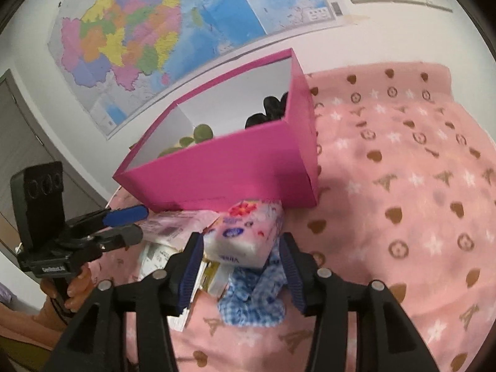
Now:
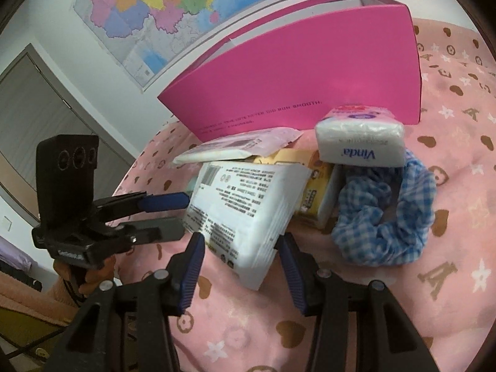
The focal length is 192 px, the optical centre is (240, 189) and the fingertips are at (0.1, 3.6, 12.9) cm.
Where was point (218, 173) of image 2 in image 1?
[155, 253]
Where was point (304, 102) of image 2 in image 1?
[215, 196]
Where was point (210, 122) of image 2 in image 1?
[154, 200]
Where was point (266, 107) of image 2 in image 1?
[190, 198]
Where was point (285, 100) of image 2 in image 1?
[201, 194]
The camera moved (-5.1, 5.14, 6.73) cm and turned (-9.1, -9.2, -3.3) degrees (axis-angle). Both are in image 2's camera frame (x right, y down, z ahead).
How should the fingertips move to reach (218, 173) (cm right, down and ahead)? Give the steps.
Same point in image 1: (155, 253)
Lens distortion: too large to triangulate
Estimated depth ≈ 16.5 cm
Right of the camera = (x − centre x) × depth / focal length = (218 − 240) × 16.5 / 192 = -1.9 cm
Down from the camera = (y − centre y) × depth / focal length = (173 − 189) × 16.5 / 192 = -1.4 cm
From the fingertips = (right, down, depth) − fingertips = (-1.9, -1.4, 16.5) − (0.1, 3.6, 12.9) = (-2.0, -5.0, 3.6) cm
Would the fingertips close on that exact spot? no
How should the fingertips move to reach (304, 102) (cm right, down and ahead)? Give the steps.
Same point in image 1: (215, 196)
Lens distortion: too large to triangulate
Estimated depth ≈ 15.4 cm
Right of the camera ≈ 5.8 cm
Down from the camera ≈ -7.9 cm
From the fingertips = (right, down, depth) − fingertips = (5.8, -7.9, 15.4) − (0.1, 3.6, 12.9) = (5.7, -11.5, 2.5) cm
Would the fingertips close on that exact spot? no
